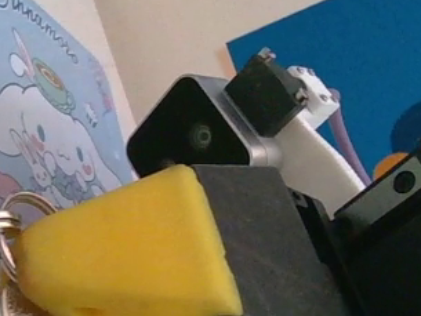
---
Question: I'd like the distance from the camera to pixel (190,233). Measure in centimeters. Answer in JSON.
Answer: {"estimate_cm": 9.8}

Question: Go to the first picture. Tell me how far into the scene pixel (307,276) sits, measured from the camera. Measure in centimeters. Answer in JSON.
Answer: {"estimate_cm": 11.3}

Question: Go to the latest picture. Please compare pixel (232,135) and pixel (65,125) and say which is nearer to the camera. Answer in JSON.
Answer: {"estimate": "pixel (232,135)"}

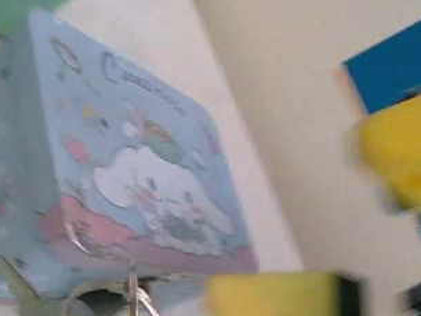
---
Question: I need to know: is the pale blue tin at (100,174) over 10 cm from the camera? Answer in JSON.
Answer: {"estimate": true}

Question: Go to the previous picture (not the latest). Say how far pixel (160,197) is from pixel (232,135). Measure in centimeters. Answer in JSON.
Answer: {"estimate_cm": 7.8}

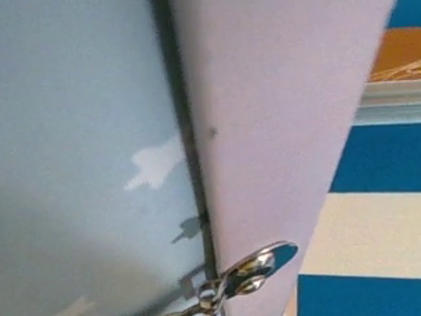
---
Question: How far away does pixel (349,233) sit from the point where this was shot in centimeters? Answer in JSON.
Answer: {"estimate_cm": 71.6}

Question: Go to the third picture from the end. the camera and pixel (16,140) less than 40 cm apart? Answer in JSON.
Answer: {"estimate": true}

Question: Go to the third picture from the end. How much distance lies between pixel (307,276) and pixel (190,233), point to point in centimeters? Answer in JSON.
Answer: {"estimate_cm": 3.0}

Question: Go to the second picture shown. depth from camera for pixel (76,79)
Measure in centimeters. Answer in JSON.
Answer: {"estimate_cm": 26.0}

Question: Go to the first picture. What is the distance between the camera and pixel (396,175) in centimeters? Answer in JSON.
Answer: {"estimate_cm": 14.8}

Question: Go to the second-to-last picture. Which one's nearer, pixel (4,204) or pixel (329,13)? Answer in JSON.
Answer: {"estimate": "pixel (4,204)"}

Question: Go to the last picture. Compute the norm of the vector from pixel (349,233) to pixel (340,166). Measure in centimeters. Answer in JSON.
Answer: {"estimate_cm": 9.5}

